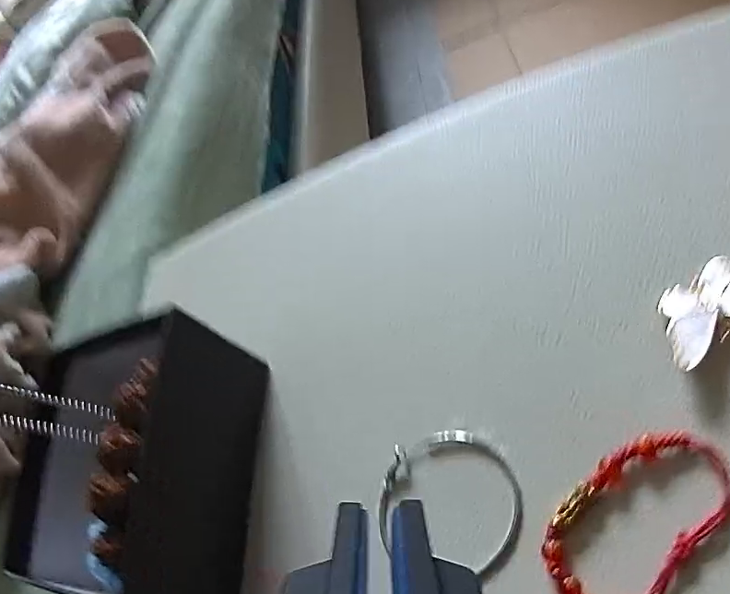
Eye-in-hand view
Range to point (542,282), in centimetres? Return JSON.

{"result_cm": 19.3}

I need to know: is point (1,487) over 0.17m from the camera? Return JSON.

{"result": true}

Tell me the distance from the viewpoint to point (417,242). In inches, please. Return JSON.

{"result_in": 9.2}

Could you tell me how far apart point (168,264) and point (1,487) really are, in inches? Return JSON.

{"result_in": 8.4}

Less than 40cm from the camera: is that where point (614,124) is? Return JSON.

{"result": true}

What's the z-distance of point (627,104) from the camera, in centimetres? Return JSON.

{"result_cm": 20.8}

